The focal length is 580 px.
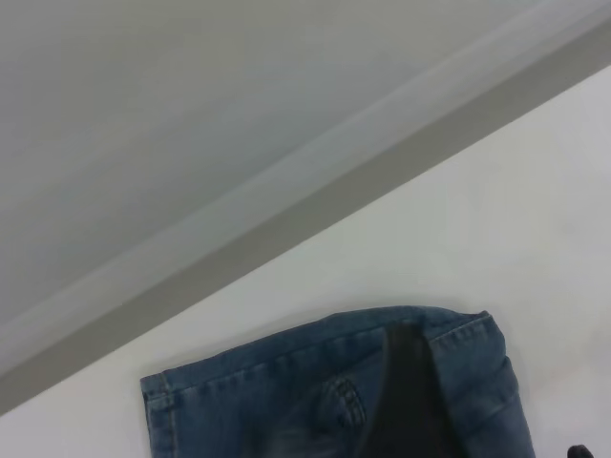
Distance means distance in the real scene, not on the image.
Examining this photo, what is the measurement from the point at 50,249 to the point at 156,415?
0.495ft

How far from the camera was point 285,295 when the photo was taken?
1.591ft

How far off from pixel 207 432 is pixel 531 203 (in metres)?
0.328

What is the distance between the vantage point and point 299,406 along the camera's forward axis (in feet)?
1.471

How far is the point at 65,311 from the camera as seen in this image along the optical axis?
50.2 cm

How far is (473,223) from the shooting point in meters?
0.502

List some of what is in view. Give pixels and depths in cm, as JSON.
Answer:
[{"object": "pants", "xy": [334, 390], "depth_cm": 45.0}]

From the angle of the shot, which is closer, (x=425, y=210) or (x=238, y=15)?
(x=238, y=15)

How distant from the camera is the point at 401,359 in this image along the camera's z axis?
107mm

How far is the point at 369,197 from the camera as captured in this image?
518mm

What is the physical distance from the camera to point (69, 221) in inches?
16.93

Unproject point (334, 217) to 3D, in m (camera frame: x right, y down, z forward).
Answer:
(0.020, -0.017, 0.514)

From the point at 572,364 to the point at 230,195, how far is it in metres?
0.307

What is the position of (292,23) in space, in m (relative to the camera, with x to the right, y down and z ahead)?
(-0.013, -0.143, 0.396)

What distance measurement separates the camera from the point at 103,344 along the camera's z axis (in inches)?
19.25

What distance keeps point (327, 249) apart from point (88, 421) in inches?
9.21
